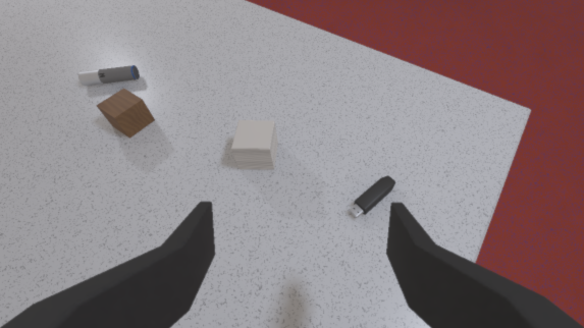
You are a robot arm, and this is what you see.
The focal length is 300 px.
[INFO] tool-frame move to the battery located at <108, 75>: left 19 cm; up 5 cm; forward 21 cm
[INFO] Vertical gripper aim correction toward the block located at <126, 112> (wrist cam): up
[INFO] the block located at <126, 112> left-right relation to gripper: left
[INFO] pre-approach gripper alignment for pixel <423, 119>: right 11 cm; up 1 cm
[INFO] required lateral move for the plug located at <372, 196>: right
[INFO] pixel <192, 118> horizontal offset from tool tip: left 10 cm
[INFO] pixel <170, 207> lateral offset from jaws: left 10 cm
[INFO] the block located at <126, 112> camera range: 25 cm
